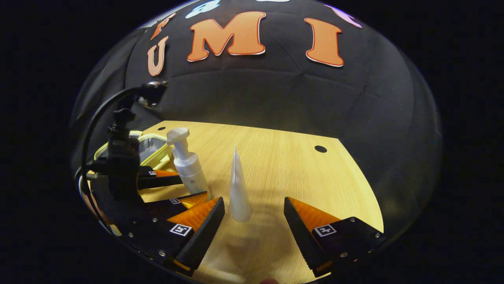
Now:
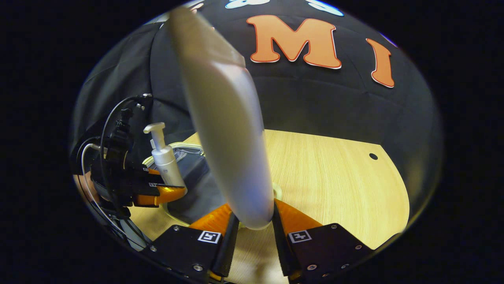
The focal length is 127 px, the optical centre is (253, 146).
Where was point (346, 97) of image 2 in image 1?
[276, 81]
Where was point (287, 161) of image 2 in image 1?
[203, 148]
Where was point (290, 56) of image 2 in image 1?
[216, 51]
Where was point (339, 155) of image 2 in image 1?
[267, 145]
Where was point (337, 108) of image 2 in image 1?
[267, 95]
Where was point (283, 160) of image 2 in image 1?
[200, 147]
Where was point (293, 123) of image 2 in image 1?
[226, 115]
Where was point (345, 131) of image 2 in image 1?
[284, 121]
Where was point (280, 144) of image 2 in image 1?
[208, 135]
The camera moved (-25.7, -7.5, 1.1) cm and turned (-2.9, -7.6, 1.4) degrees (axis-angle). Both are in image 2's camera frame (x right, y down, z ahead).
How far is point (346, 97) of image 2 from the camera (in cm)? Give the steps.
In image 1: (276, 81)
Lens distortion: too large to triangulate
Estimated depth ≈ 39.2 cm
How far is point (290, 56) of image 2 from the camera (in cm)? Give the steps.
In image 1: (216, 51)
Lens distortion: too large to triangulate
Estimated depth ≈ 35.2 cm
